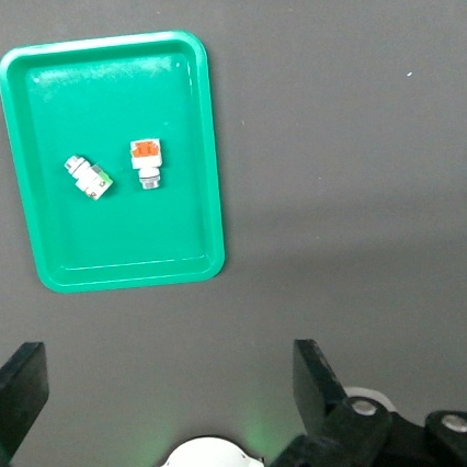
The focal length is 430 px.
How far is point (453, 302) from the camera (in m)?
0.636
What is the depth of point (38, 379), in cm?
14.4
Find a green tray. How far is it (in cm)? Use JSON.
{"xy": [81, 99], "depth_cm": 56.2}
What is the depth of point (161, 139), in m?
0.575
